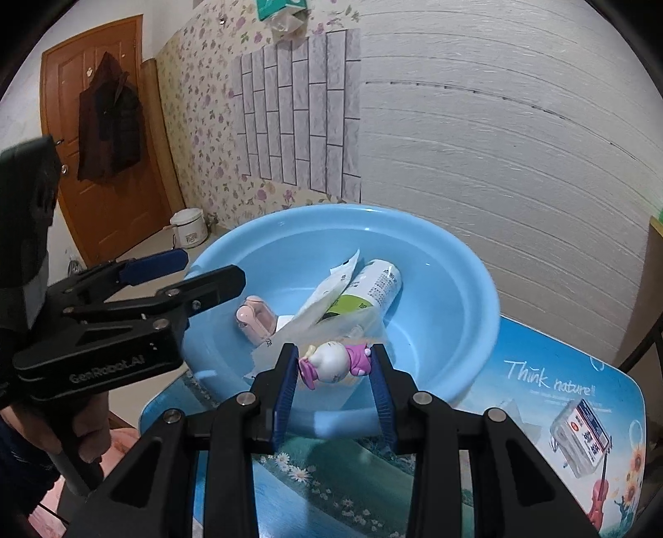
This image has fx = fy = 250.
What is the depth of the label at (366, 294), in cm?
24.4
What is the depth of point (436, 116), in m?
0.505
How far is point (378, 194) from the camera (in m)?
0.754
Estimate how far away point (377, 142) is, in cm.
65.2
